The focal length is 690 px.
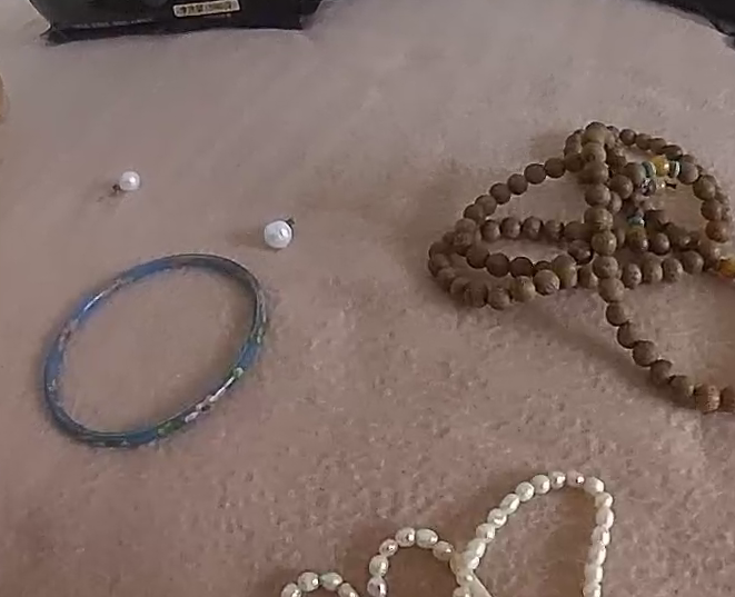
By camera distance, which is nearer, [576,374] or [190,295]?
[576,374]

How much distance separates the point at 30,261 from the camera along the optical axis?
0.788 ft

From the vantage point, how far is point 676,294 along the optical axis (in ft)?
0.596

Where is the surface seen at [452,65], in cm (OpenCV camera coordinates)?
(3.7, -11.1, 30.8)

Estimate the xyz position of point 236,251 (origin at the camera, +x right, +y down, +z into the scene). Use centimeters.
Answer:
(-4.2, -1.6, 22.0)

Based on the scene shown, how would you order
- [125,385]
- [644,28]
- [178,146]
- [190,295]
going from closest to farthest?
[125,385], [190,295], [178,146], [644,28]

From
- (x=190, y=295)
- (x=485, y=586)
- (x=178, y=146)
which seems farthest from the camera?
(x=178, y=146)

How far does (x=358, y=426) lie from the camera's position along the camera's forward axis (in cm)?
16.3

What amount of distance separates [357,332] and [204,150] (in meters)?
0.133

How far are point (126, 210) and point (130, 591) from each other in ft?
0.510

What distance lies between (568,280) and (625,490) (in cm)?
6.2

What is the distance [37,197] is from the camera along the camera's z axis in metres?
0.277

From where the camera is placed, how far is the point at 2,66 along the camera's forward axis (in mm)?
447

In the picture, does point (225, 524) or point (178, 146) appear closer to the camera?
point (225, 524)

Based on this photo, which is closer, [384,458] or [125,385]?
[384,458]

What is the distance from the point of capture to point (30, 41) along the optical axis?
1.557ft

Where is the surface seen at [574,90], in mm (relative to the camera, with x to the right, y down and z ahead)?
(86, -93, 279)

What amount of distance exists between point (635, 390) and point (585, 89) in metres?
0.169

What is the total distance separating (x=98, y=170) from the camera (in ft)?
0.923

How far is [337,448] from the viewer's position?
0.523ft

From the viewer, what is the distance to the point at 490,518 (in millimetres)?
138

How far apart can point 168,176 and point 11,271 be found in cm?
7.1

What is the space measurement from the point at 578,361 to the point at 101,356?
0.447 ft
